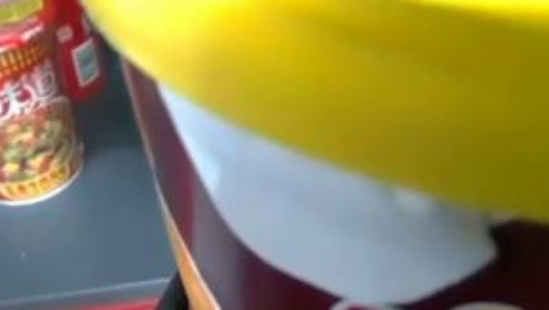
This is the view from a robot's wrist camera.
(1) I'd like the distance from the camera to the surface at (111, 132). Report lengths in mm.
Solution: It's about 446 millimetres away.
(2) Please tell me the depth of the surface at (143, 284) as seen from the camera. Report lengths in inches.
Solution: It's about 13.3 inches away.
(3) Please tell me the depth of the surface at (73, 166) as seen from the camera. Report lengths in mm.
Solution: Maybe 403 millimetres.
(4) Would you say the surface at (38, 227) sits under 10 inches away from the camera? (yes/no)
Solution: No
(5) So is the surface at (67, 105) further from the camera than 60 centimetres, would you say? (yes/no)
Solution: No
